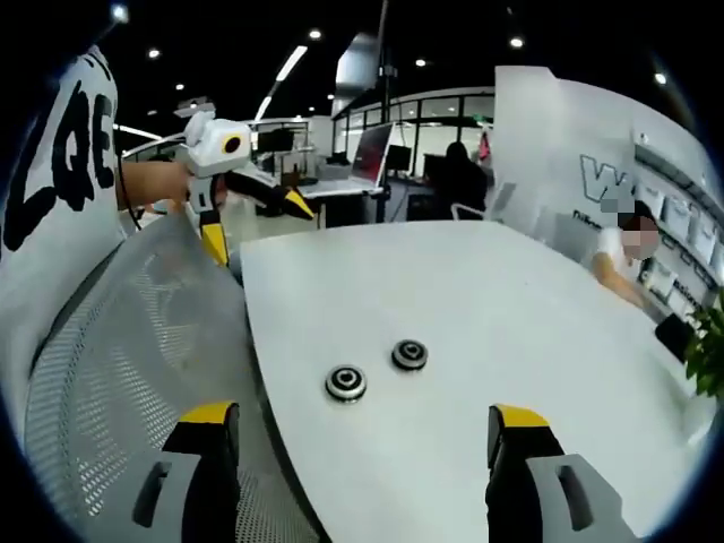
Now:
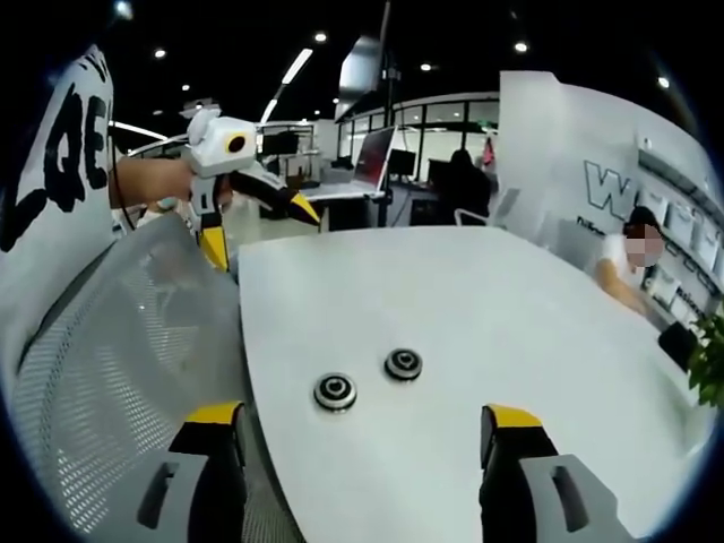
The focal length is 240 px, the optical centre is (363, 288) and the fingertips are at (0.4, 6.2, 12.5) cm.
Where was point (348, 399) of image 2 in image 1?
[359, 389]
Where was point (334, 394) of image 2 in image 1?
[345, 384]
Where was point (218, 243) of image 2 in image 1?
[218, 240]
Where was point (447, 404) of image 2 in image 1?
[452, 394]
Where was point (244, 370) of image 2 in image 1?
[254, 365]
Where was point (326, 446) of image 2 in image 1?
[338, 436]
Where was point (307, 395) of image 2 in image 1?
[318, 386]
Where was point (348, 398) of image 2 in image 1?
[359, 389]
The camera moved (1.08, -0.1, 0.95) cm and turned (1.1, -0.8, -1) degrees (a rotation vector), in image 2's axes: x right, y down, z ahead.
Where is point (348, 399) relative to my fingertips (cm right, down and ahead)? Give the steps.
Match in image 1: (359, 389)
Lens distortion: too large to triangulate
Depth: about 21.3 cm
Right of the camera: about -1.5 cm
Down from the camera: about 10.7 cm
From the fingertips = (right, down, depth) - fingertips = (-1.5, 10.7, 21.3) - (0.4, 6.2, 12.5) = (-1.9, 4.5, 8.8) cm
Between the fingers? no
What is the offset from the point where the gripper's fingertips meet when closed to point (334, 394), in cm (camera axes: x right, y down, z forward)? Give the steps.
Match in image 1: (345, 384)
Lens distortion: too large to triangulate
Depth: about 21.4 cm
Right of the camera: about -2.9 cm
Down from the camera: about 10.2 cm
From the fingertips = (right, down, depth) - fingertips = (-2.9, 10.2, 21.4) - (0.4, 6.2, 12.5) = (-3.3, 4.0, 8.9) cm
Between the fingers? no
